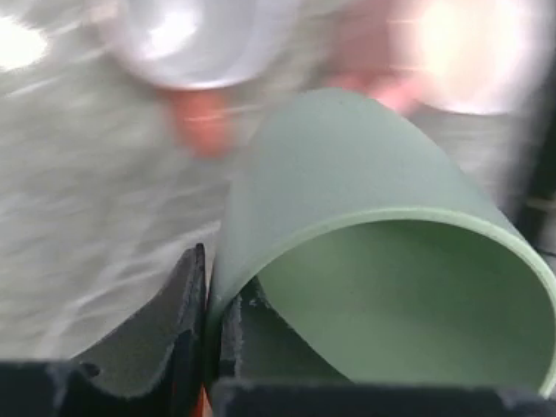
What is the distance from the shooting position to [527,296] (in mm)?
129

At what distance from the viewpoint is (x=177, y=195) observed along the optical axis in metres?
0.374

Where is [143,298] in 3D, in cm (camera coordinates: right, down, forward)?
(-8.8, 5.9, 37.6)

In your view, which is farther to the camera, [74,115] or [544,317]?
[74,115]

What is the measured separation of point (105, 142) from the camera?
0.348m

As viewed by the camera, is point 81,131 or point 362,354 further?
point 81,131

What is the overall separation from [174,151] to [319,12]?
140mm

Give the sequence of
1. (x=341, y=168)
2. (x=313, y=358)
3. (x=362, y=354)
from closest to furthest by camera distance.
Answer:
(x=313, y=358) → (x=341, y=168) → (x=362, y=354)

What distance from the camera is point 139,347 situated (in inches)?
3.35

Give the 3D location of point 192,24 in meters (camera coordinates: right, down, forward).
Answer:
(-0.044, -0.095, 0.293)

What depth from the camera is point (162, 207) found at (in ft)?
1.216

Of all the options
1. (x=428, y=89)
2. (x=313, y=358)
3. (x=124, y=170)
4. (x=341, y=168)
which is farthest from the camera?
(x=124, y=170)

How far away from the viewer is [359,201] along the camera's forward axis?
108 mm

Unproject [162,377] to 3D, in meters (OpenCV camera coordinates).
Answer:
(-0.014, 0.021, 0.071)

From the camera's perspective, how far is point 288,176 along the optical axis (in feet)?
0.428

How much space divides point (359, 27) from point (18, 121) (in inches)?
8.31

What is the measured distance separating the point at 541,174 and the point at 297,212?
0.403 m

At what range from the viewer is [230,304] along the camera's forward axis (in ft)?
0.349

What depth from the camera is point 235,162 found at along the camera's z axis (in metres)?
0.387

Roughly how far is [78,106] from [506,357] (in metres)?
0.280

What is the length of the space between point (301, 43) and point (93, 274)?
0.207m

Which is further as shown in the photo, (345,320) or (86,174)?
(86,174)
